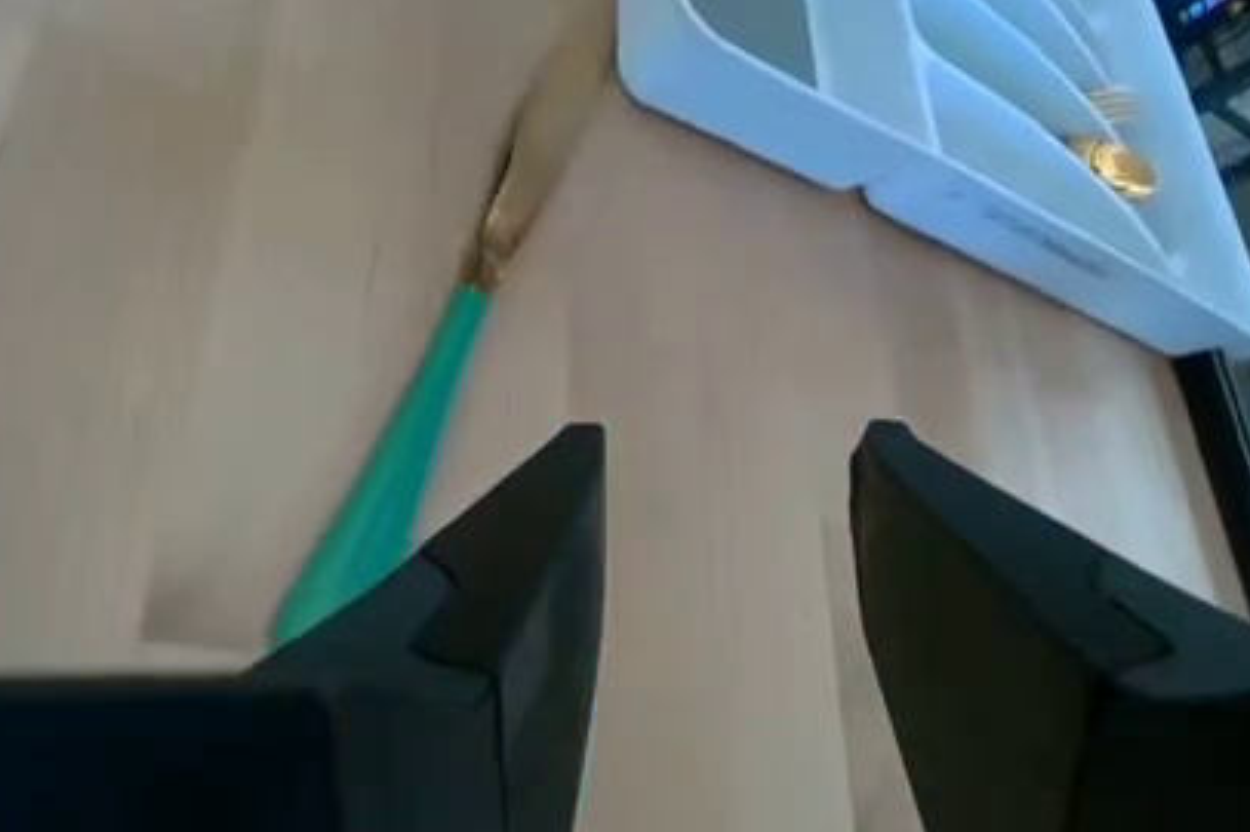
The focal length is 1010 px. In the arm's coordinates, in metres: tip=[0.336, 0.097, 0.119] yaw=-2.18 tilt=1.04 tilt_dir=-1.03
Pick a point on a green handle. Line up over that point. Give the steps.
Green handle: pixel (361, 550)
Going straight down, the gripper lands at: (314, 681)
Offset right in the image: about 0.004 m
Offset up in the image: about 0.029 m
Image right, in the arm's axes = (cos(yaw), sin(yaw)) = (cos(-2.18), sin(-2.18)) = (-0.572, -0.820)
Image up, in the arm's axes = (-sin(yaw), cos(yaw)) = (0.820, -0.572)
Move = offset right * image right + offset up * image up = 0.004 * (-0.572, -0.820) + 0.029 * (0.820, -0.572) = (0.021, -0.020) m
New position = tip + move = (0.336, 0.097) + (0.021, -0.020) = (0.357, 0.077) m
Distance to move = sqrt(0.021^2 + (-0.020)^2) = 0.029 m
Lined up before the move (within 0.02 m)? 0.029 >= 0.02, so no
